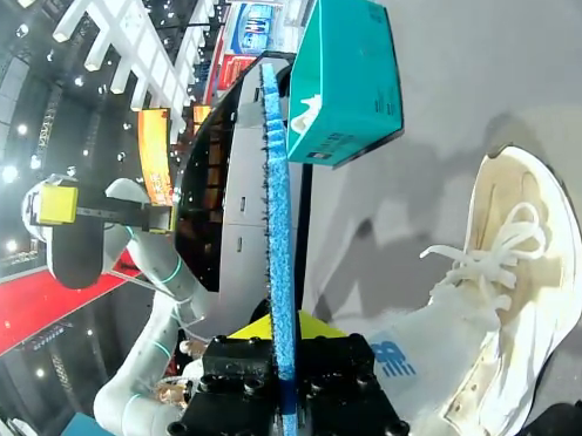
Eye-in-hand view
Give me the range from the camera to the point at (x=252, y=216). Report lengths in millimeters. 2526 millimeters
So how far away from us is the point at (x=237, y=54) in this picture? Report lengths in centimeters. 606.4 centimeters
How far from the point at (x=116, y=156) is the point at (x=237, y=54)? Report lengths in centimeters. 450.4 centimeters
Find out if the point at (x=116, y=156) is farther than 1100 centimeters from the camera No
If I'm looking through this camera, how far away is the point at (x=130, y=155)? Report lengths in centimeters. 585.3 centimeters
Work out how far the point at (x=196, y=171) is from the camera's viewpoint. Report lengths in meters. 2.525 meters
